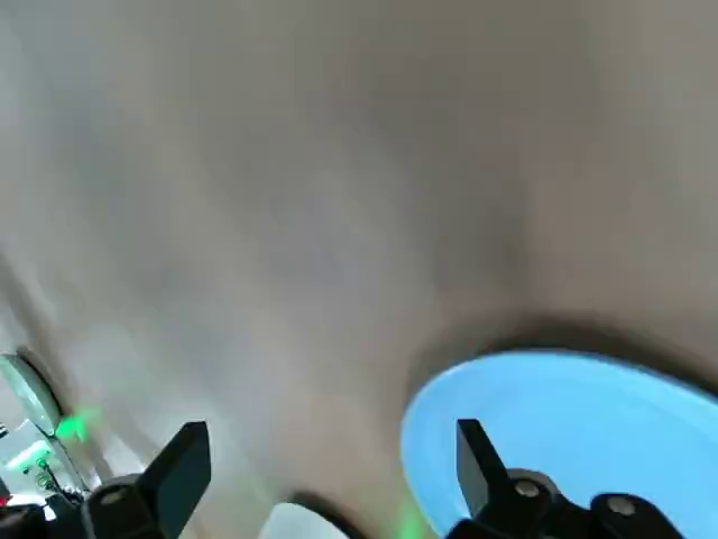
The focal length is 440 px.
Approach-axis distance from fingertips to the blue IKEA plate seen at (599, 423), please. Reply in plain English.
Counting only the direction the gripper points, the blue IKEA plate seen at (599, 423) is ahead of the jaw tips by 43 millimetres.
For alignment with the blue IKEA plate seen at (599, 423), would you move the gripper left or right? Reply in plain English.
To bring the tool in line with the blue IKEA plate seen at (599, 423), nudge it right.
